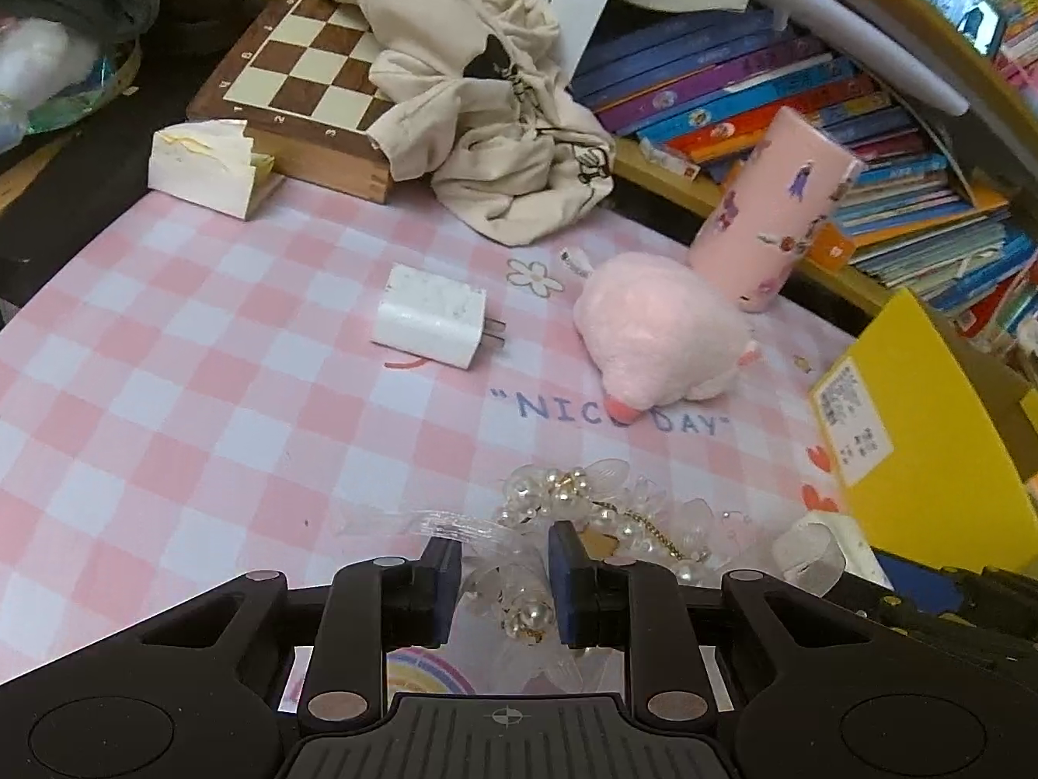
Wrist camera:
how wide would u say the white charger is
44 mm
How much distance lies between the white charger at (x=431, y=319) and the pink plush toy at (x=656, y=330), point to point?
109 mm
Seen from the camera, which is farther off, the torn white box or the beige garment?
The beige garment
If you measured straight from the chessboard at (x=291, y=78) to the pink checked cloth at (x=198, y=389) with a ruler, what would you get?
229 mm
